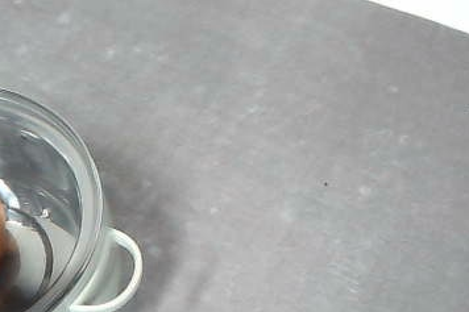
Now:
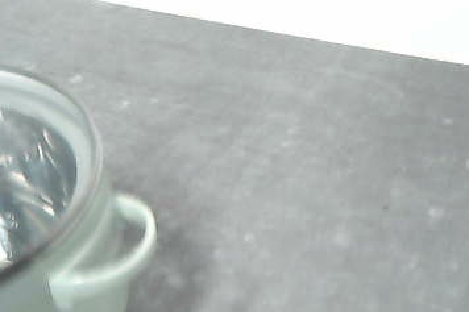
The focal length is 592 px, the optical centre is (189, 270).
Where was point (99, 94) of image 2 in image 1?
[85, 39]
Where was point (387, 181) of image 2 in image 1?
[332, 155]
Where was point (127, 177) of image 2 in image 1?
[115, 142]
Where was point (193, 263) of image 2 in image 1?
[168, 234]
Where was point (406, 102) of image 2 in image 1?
[362, 63]
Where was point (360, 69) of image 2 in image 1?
[327, 18]
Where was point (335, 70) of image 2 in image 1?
[304, 18]
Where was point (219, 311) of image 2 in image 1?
[188, 279]
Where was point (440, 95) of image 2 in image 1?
[393, 56]
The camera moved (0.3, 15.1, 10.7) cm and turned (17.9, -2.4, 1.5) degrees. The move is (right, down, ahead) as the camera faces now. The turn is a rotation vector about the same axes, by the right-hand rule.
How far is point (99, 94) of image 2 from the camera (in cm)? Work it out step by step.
Match in image 1: (85, 39)
Lens distortion: small
Corrected for the turn = (85, 39) rotated by (-17.9, 2.4, -1.5) degrees = (113, 238)
Shift in y = 238 - 94 = 144 px
Pixels from centre = 238 - 270 = -32 px
Depth = (focal length * move down - pixels from centre * move ahead) / shift = (592 * 15.1 - (-32) * 10.7) / 144 = (8939.2 - (-342.4)) / 144 = 9281.6 / 144 = 64.5 cm
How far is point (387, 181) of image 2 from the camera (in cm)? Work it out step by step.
Match in image 1: (332, 155)
Lens distortion: small
Corrected for the turn = (332, 155) rotated by (-17.9, 2.4, -1.5) degrees = (356, 337)
Shift in y = 337 - 181 = 156 px
Pixels from centre = 337 - 270 = 67 px
Depth = (focal length * move down - pixels from centre * move ahead) / shift = (592 * 15.1 - 67 * 10.7) / 156 = (8939.2 - 716.9) / 156 = 8222.3 / 156 = 52.7 cm
